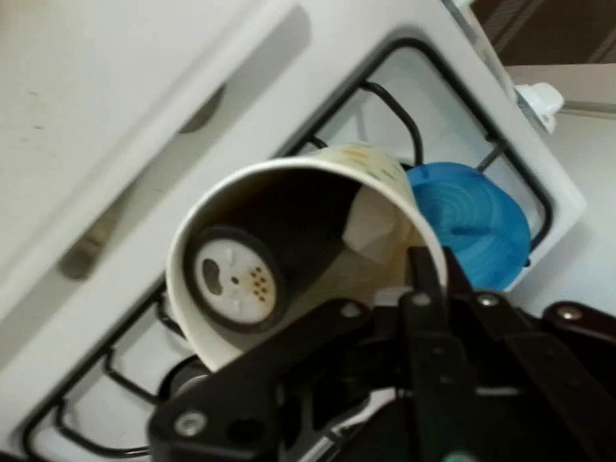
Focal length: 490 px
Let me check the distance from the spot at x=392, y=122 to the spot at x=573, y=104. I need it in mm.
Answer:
360
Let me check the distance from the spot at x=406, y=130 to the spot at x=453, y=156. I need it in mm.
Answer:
48
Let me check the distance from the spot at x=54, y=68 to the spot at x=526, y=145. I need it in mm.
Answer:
357
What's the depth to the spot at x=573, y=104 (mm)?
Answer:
624
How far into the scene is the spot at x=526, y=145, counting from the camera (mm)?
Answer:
416
